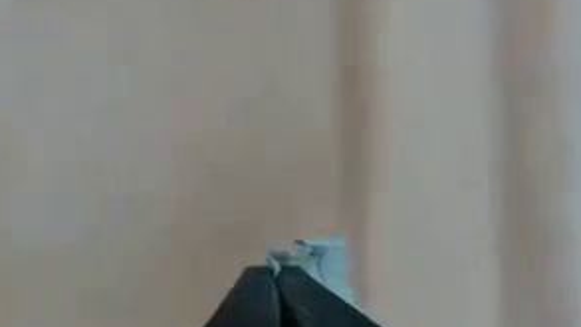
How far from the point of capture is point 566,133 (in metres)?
0.205

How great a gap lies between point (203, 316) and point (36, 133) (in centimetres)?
6.8

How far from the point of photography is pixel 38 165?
6.59 inches

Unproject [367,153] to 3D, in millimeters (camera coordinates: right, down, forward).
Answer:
(21, -3, 190)

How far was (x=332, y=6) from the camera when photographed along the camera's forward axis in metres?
0.189

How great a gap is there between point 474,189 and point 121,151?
0.103 metres

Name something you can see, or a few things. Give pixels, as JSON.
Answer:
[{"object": "small white-and-green Stevia packet", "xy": [316, 262]}]

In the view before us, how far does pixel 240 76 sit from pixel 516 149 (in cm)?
8.5

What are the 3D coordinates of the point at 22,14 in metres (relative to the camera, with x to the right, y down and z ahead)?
(-0.073, -0.041, 0.168)

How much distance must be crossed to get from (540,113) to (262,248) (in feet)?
0.306

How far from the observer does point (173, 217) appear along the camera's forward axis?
175 mm

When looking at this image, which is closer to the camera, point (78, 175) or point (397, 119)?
point (78, 175)

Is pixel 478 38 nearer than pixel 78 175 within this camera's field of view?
No

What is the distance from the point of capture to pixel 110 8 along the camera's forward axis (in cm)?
17.4

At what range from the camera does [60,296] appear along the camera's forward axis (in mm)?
167

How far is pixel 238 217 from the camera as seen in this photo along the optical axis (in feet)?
0.590

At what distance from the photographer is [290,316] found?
86mm
